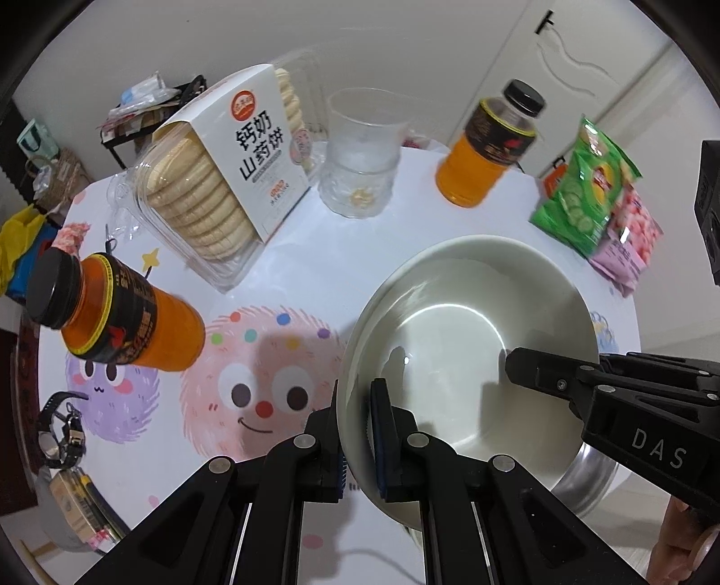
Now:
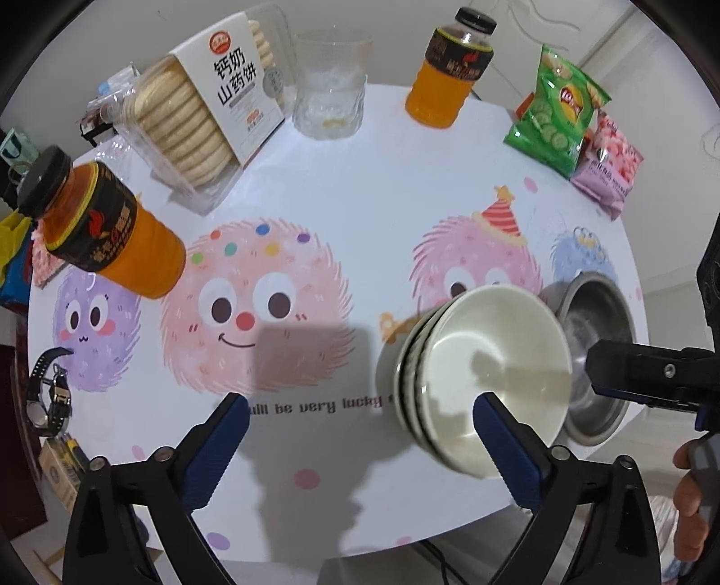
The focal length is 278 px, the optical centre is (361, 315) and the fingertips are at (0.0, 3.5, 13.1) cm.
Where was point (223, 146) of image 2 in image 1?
[245, 222]
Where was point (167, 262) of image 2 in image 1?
[186, 339]
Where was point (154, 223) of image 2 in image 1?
[172, 305]
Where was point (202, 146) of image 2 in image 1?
[222, 224]
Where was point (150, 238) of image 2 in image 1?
[169, 322]
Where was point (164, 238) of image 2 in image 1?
[183, 316]
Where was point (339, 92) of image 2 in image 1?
[371, 175]
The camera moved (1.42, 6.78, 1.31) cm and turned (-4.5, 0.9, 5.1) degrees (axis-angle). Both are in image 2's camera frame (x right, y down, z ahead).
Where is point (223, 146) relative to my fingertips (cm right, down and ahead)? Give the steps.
In image 1: (245, 222)
Lens distortion: too large to triangulate
Estimated depth ≈ 19.9 cm
Right of the camera ≈ -12.8 cm
Down from the camera ≈ -15.7 cm
From the fingertips = (right, down, depth) − fingertips = (-12.8, -15.7, 19.9) − (0.0, 3.5, 13.1) = (-12.8, -19.2, 6.8) cm
Is that point where the fingertips would close? no
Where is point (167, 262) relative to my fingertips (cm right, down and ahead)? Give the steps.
In image 1: (186, 339)
Lens distortion: too large to triangulate
Estimated depth ≈ 18.8 cm
Right of the camera ≈ -16.3 cm
Down from the camera ≈ -4.5 cm
From the fingertips = (right, down, depth) − fingertips = (-16.3, -4.5, 18.8) − (0.0, 3.5, 13.1) = (-16.3, -8.0, 5.7) cm
Is that point where the fingertips would close? no
